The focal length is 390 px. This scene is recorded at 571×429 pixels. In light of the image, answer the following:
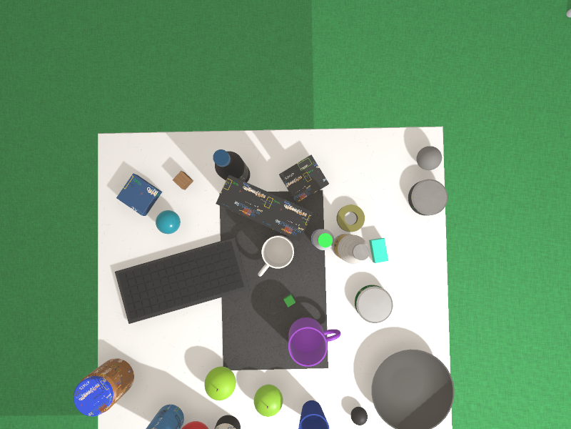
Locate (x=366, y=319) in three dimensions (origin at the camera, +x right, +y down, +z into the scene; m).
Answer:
(0.188, 0.245, 0.905)

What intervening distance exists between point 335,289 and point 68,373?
1235 mm

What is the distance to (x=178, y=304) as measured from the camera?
3.047 ft

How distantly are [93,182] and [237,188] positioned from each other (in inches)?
42.77

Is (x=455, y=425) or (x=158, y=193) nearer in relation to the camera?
(x=158, y=193)

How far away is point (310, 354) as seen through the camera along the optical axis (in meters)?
0.91

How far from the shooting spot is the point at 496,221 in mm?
1536

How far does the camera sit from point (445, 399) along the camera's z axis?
90.1 cm

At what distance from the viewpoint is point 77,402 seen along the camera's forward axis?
823mm

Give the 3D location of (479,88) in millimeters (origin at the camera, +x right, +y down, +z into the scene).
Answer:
(776, -503, 1556)

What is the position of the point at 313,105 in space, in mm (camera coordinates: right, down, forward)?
(113, -437, 1564)

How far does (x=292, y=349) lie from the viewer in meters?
0.89

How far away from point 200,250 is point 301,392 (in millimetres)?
416

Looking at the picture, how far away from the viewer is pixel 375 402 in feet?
2.92

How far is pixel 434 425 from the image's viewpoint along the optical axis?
34.85 inches

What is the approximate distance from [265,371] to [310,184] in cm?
46.0

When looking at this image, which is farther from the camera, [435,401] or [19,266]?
[19,266]

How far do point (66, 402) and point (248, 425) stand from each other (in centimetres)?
101.3

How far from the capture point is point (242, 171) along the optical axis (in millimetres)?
821

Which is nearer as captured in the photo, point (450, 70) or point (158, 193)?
point (158, 193)

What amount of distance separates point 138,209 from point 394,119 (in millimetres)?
1070
